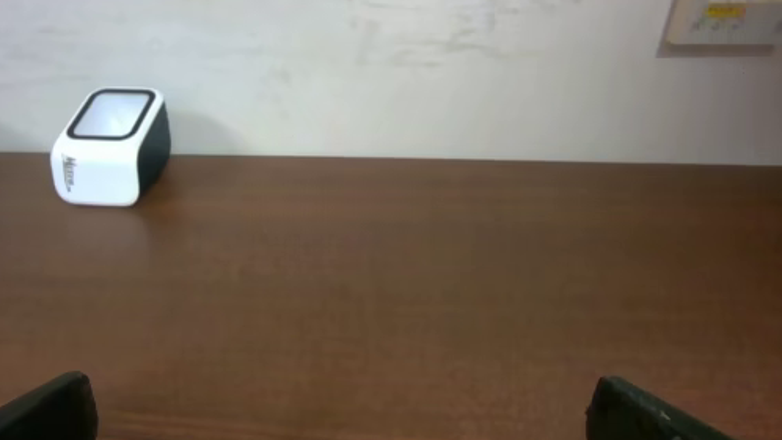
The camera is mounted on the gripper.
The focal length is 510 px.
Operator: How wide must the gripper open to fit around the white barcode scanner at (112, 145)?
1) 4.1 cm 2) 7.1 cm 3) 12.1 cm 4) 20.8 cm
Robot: 3
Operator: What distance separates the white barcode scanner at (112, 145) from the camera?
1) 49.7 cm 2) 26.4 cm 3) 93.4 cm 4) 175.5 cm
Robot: 1
